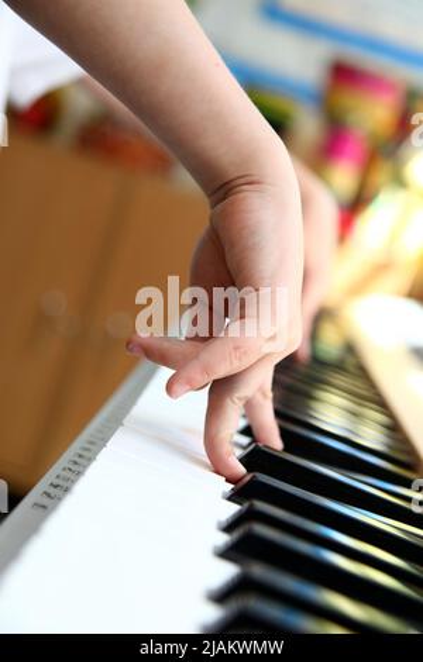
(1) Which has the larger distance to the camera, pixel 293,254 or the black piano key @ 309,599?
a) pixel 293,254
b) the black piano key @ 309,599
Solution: a
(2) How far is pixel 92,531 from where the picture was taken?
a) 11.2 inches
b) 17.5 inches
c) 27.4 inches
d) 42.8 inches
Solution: b
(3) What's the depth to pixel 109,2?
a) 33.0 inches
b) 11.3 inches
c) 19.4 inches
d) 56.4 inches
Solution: c
